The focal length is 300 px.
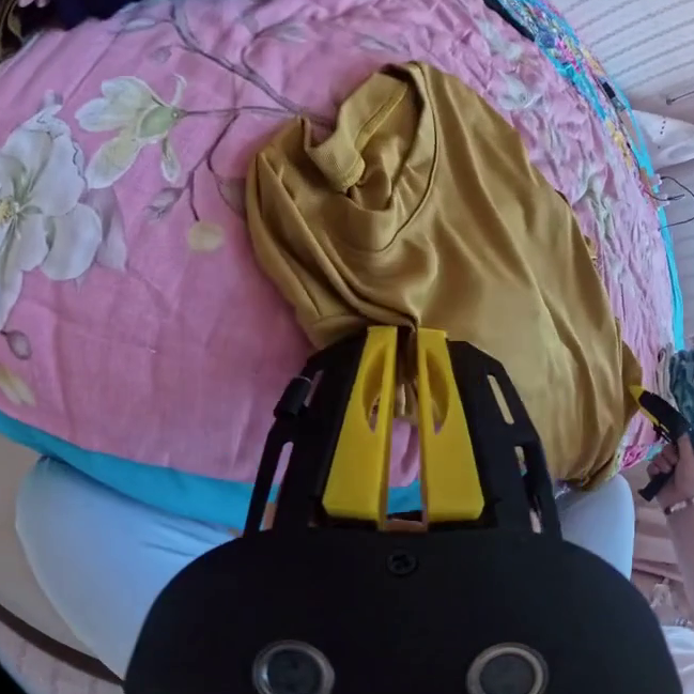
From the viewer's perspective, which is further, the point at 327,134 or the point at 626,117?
the point at 626,117

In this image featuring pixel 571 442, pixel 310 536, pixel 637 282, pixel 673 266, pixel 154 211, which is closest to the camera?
pixel 310 536

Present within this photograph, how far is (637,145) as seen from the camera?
0.809 metres

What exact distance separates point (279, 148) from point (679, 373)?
105.3cm

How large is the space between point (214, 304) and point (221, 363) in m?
0.033

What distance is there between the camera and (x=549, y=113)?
0.359 metres

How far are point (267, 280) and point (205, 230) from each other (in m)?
0.048

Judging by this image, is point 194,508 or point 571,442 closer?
point 194,508

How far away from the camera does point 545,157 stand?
1.087 feet

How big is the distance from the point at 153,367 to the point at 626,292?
71.8 centimetres

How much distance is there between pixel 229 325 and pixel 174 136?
0.412 ft

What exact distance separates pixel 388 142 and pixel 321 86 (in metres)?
0.074

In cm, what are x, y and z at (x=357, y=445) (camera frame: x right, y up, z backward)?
(0.2, -2.6, -7.7)

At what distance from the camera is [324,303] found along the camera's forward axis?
0.580ft

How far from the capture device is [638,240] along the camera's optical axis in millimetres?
531

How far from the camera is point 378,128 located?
19.4cm

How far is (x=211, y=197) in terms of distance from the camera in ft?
0.529

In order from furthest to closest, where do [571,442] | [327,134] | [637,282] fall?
[637,282] > [571,442] > [327,134]

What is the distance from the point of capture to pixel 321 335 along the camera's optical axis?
0.581 feet

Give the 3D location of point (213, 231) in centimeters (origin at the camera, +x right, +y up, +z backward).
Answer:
(-8.1, 6.5, -16.4)

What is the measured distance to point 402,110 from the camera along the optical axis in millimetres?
200

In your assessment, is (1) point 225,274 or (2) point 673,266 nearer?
(1) point 225,274

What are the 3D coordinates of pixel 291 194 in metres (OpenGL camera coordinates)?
(-0.038, 0.093, -0.173)
